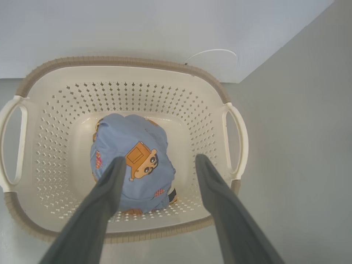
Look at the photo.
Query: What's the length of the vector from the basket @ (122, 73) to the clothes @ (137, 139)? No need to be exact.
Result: 11 cm
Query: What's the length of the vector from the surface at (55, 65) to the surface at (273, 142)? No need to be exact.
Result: 46 cm
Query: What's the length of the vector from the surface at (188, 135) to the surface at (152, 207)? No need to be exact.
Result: 17 cm
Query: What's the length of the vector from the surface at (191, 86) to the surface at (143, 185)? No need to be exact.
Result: 17 cm
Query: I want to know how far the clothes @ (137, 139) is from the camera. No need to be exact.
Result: 25 cm
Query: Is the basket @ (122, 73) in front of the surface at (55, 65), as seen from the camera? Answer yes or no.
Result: No
